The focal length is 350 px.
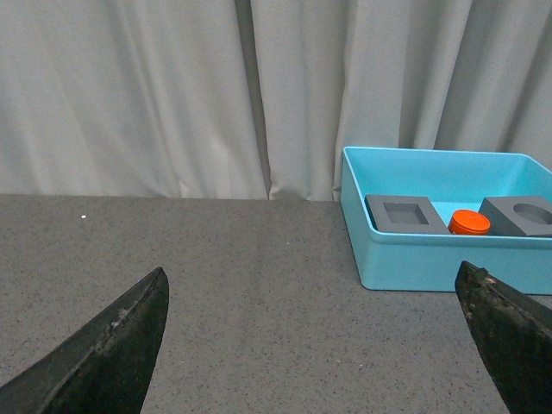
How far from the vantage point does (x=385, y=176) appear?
612 mm

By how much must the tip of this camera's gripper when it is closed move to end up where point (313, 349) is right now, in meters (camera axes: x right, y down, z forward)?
(0.032, 0.133, 0.278)

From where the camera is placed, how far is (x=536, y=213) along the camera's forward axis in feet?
1.59

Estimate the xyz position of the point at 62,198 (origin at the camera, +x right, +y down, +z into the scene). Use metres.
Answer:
(-0.386, -0.025, 0.618)

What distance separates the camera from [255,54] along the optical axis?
0.51m

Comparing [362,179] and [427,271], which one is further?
[362,179]

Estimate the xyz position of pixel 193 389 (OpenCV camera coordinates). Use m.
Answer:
(-0.081, 0.176, 0.340)

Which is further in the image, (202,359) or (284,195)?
(284,195)

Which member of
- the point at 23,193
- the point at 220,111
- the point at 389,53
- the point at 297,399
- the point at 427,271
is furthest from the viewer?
the point at 23,193

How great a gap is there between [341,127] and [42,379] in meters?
0.55

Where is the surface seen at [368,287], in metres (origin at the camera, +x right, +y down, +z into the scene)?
(0.122, 0.099, 0.452)

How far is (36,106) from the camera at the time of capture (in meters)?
0.54

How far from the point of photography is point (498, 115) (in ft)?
1.91

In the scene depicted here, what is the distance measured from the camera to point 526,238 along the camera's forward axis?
393mm

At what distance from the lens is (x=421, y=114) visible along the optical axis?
0.56 m

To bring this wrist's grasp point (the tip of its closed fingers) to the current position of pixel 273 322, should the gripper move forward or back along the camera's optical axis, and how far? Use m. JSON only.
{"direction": "forward", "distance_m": 0.307}

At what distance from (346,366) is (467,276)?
30.7 centimetres

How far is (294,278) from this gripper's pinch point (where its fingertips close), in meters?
0.38

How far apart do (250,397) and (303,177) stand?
1.214 ft

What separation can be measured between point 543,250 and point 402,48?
325mm

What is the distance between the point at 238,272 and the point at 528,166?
1.710 ft

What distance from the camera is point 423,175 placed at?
0.61 metres

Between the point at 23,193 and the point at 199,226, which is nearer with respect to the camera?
the point at 199,226

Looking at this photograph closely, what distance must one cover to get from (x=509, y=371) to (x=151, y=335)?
86mm

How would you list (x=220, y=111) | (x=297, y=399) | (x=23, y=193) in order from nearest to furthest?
(x=297, y=399), (x=220, y=111), (x=23, y=193)

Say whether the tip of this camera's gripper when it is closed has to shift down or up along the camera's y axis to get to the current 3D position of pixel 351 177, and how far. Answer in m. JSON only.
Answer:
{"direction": "up", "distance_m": 0.070}

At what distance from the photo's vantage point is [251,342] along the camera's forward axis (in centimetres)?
38.5
